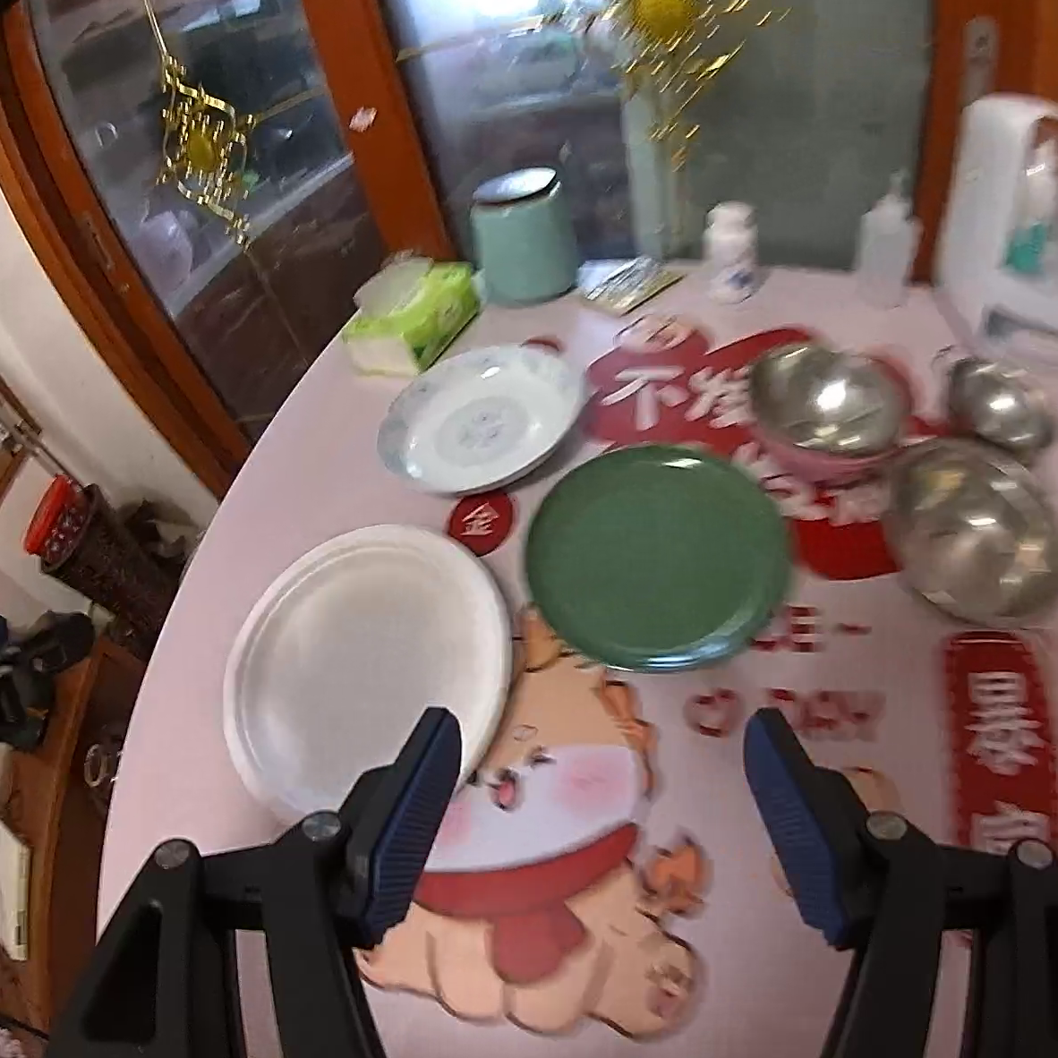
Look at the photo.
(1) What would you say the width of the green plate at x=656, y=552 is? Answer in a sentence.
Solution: The estimated width of the green plate at x=656, y=552 is 17.2 cm.
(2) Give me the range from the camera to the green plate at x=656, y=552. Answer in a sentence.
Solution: The green plate at x=656, y=552 has a depth from the camera of 36.5 cm.
